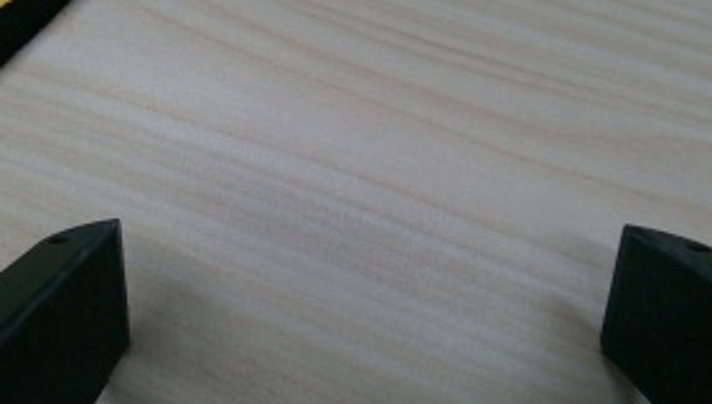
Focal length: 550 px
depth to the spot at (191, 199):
11.0 cm
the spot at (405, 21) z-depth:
13.9 cm
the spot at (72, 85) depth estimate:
12.2 cm
